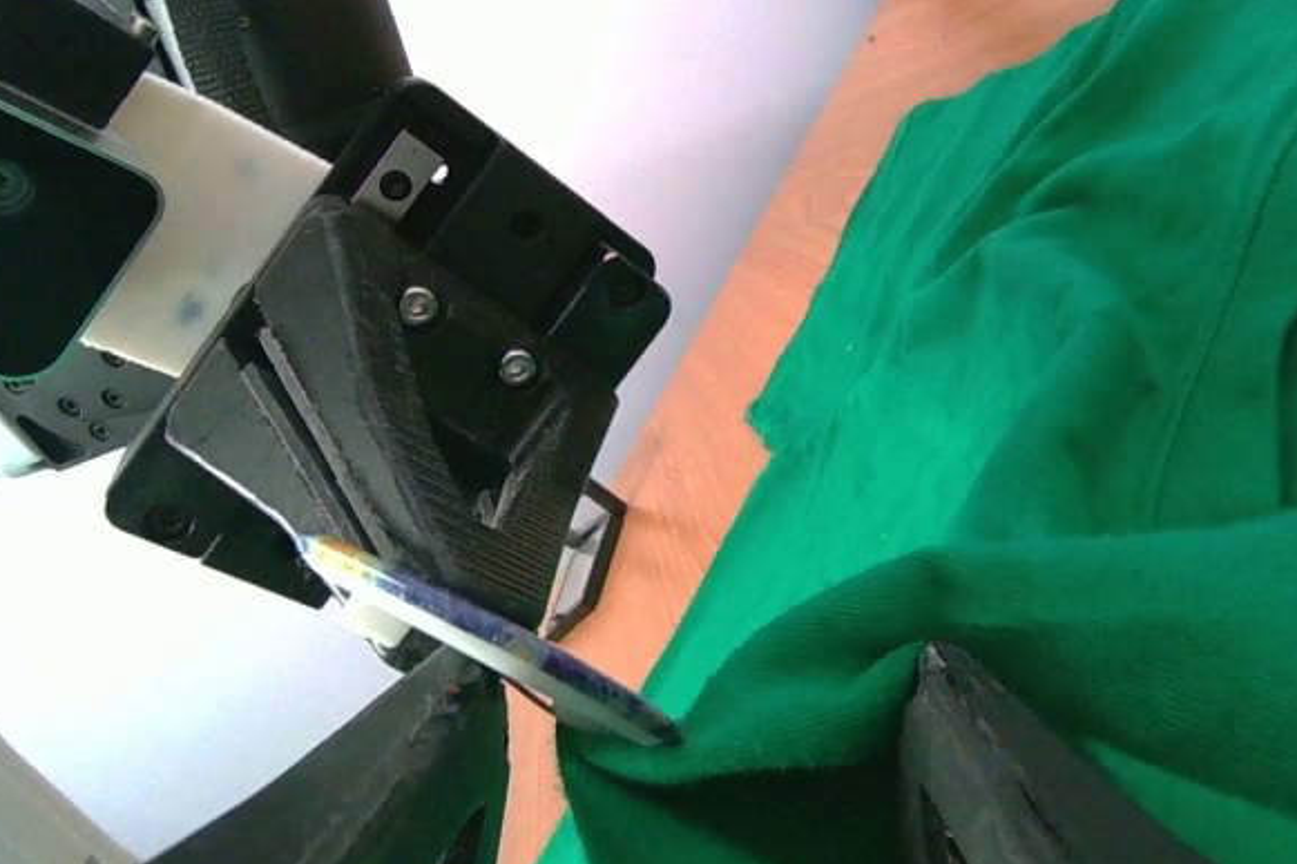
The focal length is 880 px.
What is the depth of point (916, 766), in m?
0.089
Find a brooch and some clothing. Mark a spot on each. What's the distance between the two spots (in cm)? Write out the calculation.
Brooch: pixel (463, 619), depth: about 8.5 cm
Clothing: pixel (1146, 284), depth: about 19.7 cm
Offset in the image plane: about 13.2 cm
Depth offset = 19.7 - 8.5 = 11.2 cm
Distance = sqrt(offset in the image plane^2 + depth offset^2) = sqrt(13.2^2 + 11.2^2) = 17.3 cm
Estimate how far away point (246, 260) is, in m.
0.168
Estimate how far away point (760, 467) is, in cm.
39.0
